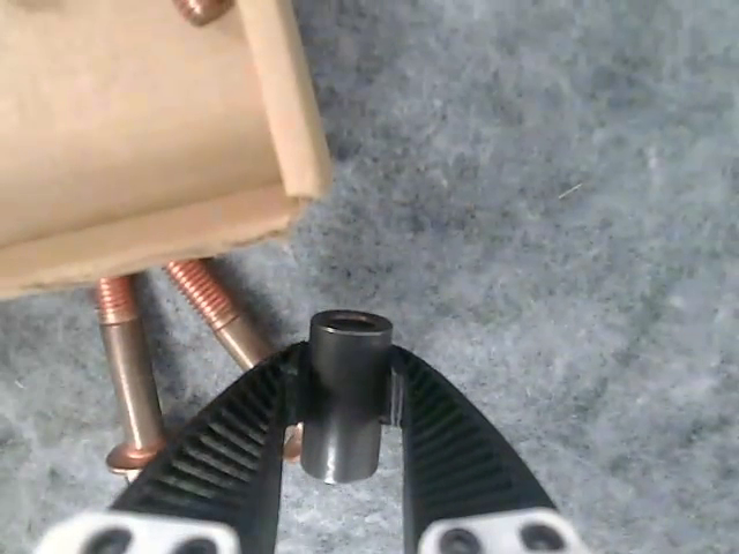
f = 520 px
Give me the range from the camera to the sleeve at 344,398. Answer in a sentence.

The camera depth at the sleeve at 344,398 is 11.4 centimeters.

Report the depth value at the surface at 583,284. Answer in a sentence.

Along the camera's viewing axis, the surface at 583,284 is 13.1 centimeters out.

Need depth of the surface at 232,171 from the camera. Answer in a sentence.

The camera is separated from the surface at 232,171 by 12.6 centimeters.

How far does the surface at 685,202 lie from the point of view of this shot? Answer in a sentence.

The camera depth at the surface at 685,202 is 12.3 centimeters.

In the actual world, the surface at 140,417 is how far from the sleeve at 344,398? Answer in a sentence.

A straight line from the surface at 140,417 to the sleeve at 344,398 would be 6.2 centimeters long.

